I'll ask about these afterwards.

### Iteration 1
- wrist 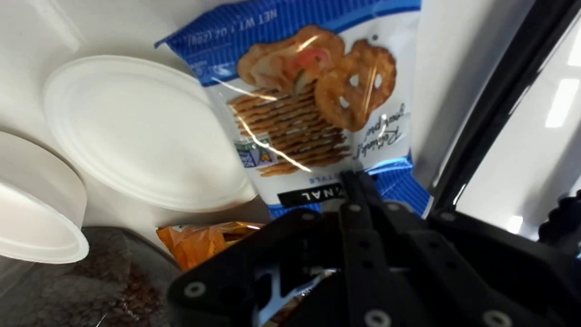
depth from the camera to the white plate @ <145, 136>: 9 in
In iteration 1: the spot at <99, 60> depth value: 8 in

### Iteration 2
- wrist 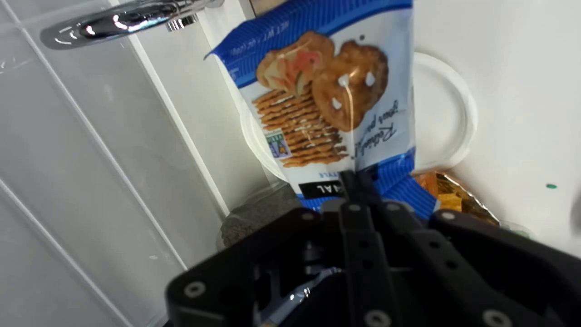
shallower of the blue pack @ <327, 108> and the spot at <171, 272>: The blue pack @ <327, 108>
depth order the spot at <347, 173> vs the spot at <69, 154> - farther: The spot at <69, 154>
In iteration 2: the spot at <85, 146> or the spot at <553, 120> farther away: The spot at <85, 146>
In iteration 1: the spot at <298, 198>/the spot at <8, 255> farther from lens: The spot at <8, 255>
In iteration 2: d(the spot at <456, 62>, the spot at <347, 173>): 9 in
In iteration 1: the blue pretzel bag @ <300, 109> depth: 6 in
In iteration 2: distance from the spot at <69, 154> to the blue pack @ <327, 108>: 14 in
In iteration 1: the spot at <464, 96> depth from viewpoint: 7 in
